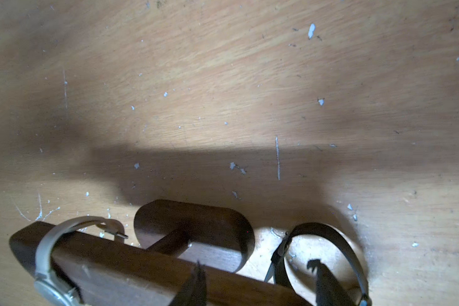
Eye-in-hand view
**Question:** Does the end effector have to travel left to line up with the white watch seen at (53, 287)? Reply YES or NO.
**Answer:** YES

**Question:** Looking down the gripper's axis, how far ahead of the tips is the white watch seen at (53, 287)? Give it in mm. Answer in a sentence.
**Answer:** The gripper's remaining advance to be level with the white watch seen at (53, 287) is 26 mm.

